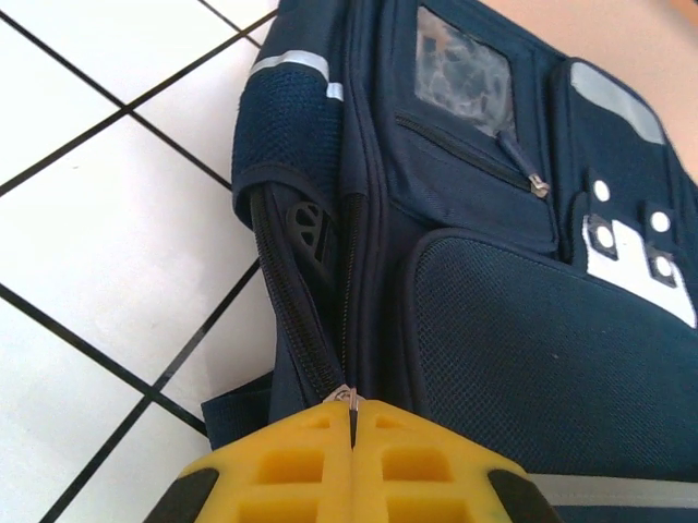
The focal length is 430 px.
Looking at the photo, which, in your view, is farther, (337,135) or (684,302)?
(684,302)

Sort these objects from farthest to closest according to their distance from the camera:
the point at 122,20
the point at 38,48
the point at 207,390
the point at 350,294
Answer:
the point at 122,20, the point at 38,48, the point at 207,390, the point at 350,294

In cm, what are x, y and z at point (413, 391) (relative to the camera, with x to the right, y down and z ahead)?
(2.1, 4.1, 13.7)

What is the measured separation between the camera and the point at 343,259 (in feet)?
0.525

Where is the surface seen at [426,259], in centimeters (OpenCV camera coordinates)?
(3.2, -0.2, 17.1)

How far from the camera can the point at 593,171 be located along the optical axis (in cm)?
27.6

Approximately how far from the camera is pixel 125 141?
0.207 metres

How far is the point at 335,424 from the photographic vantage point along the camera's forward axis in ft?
0.258

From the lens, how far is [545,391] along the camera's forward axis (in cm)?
17.0

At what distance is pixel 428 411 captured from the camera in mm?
135

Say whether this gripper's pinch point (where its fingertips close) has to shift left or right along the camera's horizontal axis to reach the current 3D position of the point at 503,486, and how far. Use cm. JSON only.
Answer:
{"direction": "right", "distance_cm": 2.0}

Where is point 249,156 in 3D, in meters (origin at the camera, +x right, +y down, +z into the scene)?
(-0.039, -0.043, 0.172)

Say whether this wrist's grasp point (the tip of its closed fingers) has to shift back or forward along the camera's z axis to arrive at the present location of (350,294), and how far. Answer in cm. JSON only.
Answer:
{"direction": "forward", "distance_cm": 5.6}

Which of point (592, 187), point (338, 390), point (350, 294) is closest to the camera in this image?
point (338, 390)

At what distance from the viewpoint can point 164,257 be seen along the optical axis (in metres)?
0.192

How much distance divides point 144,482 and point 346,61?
20.0 cm

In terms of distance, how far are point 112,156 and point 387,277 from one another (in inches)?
5.59

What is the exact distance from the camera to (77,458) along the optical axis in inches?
5.87

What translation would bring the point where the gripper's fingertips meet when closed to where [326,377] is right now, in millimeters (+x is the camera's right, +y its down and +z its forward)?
(-7, -2, 29)

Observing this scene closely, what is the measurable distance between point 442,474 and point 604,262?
0.230 m

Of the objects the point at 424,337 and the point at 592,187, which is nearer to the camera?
the point at 424,337

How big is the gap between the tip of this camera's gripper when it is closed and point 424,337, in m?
0.063

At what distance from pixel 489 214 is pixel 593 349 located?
80mm

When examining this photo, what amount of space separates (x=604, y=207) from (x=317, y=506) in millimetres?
281

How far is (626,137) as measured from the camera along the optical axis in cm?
30.3

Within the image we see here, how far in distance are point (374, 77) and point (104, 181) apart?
0.448 feet

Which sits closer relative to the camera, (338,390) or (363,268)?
(338,390)
